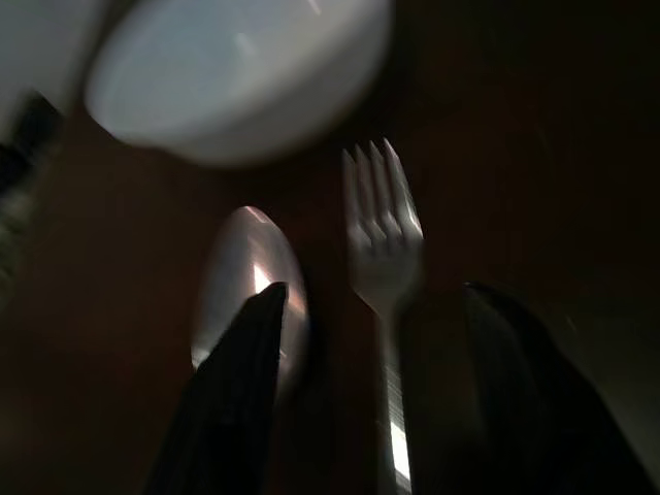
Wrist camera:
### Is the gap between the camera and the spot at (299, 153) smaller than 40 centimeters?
yes

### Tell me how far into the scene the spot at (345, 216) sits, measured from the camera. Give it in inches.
6 inches

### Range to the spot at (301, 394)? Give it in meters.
0.13 meters

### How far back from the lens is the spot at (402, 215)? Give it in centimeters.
14 centimeters

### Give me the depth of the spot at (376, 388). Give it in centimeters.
12 centimeters

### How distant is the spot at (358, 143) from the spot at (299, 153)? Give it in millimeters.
27 millimeters

